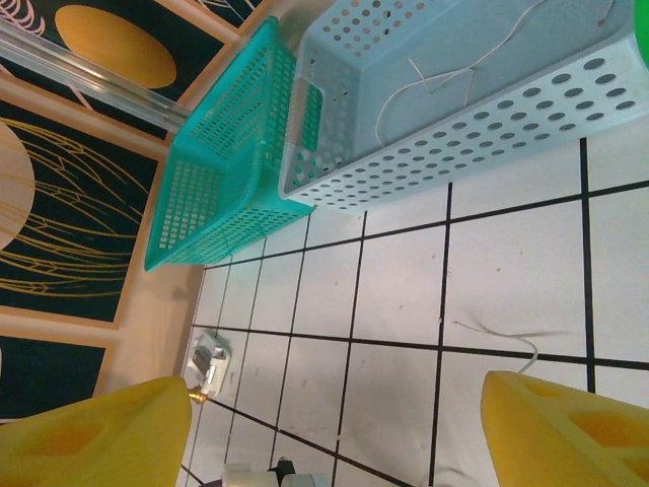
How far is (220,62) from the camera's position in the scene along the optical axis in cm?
63.1

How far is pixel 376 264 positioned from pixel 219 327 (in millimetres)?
325

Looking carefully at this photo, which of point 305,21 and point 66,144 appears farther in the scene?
point 66,144

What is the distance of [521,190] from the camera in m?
0.282

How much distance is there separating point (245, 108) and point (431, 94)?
0.340 m

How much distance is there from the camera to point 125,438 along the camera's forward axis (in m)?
0.067

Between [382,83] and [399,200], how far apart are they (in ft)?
0.491

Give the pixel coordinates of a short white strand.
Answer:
(507, 338)

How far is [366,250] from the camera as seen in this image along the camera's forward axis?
392 millimetres

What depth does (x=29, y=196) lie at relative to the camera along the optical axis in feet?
2.075

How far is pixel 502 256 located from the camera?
28.0 cm

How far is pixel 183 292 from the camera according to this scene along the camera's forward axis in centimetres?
76.6

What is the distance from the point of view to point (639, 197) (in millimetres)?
224

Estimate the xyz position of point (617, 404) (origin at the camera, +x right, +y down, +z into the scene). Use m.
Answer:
(0.053, 0.028, 0.071)

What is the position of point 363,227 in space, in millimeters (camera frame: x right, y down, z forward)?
(40, -20, 405)

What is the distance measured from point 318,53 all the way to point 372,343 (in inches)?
12.48

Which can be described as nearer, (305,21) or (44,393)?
(305,21)

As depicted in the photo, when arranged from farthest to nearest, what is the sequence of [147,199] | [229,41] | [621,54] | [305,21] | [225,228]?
[147,199] → [229,41] → [305,21] → [225,228] → [621,54]
